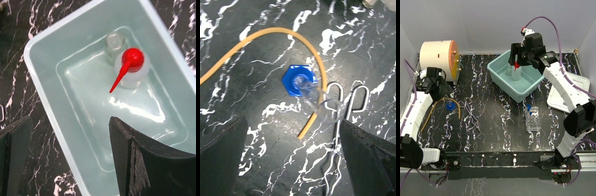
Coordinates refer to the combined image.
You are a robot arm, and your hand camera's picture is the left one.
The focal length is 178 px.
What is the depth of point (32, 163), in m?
0.440
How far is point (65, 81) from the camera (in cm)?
41.5
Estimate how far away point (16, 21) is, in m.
0.482
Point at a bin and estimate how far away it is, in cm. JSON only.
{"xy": [48, 98], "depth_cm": 28.9}
